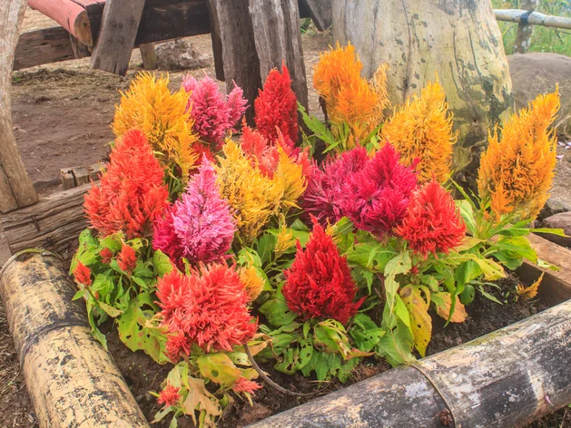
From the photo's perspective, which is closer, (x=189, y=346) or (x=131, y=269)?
(x=189, y=346)

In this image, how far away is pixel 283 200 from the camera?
211 cm

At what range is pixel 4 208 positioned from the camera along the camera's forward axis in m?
2.50

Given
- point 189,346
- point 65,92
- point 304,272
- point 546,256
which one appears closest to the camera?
point 189,346

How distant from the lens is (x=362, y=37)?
3046 mm

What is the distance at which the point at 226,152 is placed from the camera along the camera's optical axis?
1.98 m

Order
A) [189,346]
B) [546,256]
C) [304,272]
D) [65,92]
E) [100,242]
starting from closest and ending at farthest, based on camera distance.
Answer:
[189,346]
[304,272]
[100,242]
[546,256]
[65,92]

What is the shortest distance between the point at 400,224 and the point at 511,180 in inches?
19.7

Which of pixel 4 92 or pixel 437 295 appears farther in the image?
pixel 4 92

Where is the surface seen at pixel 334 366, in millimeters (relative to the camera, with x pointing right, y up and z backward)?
(177, -554, -1903)

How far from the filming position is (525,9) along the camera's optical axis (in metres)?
6.02

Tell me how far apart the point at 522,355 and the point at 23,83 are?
644 centimetres

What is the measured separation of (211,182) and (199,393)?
26.6 inches

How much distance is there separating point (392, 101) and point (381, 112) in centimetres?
15

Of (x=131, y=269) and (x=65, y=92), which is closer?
(x=131, y=269)

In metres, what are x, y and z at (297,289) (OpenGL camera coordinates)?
(0.04, -0.26, -1.78)

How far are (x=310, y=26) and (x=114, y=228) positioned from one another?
695cm

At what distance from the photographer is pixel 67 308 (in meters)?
2.16

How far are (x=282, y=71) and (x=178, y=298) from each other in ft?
5.51

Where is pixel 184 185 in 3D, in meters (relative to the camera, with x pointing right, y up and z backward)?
(-0.45, 0.13, -2.36)

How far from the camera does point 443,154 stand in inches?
80.1

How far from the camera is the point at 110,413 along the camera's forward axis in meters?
1.64

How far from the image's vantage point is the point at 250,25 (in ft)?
10.8
